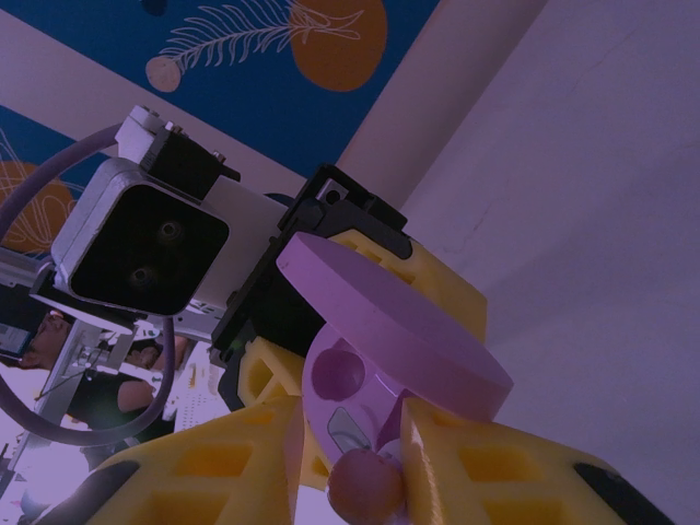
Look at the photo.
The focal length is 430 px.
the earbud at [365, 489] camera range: 79 mm
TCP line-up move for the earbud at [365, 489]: 2 mm right and 1 mm down
